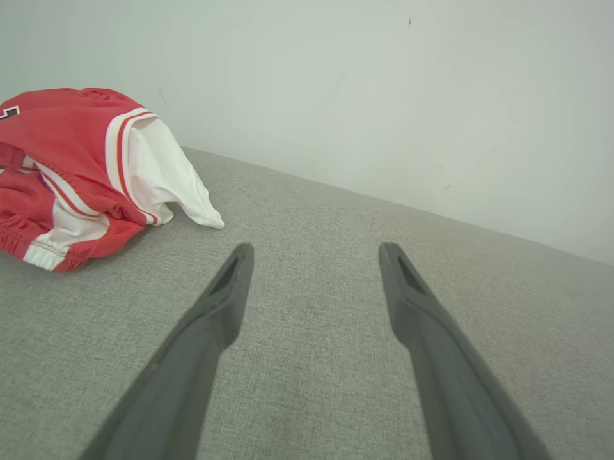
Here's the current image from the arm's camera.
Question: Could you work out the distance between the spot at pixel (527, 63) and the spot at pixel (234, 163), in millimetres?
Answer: 515 millimetres

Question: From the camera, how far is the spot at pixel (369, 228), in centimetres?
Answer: Its depth is about 37.2 centimetres.

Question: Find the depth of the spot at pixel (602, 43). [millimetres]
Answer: It's 484 millimetres away.

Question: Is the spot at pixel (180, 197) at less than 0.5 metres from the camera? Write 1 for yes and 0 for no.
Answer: 1

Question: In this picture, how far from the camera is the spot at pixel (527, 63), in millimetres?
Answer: Its depth is about 513 millimetres.

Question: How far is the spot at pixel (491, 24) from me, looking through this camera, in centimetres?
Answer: 49.3 centimetres from the camera.

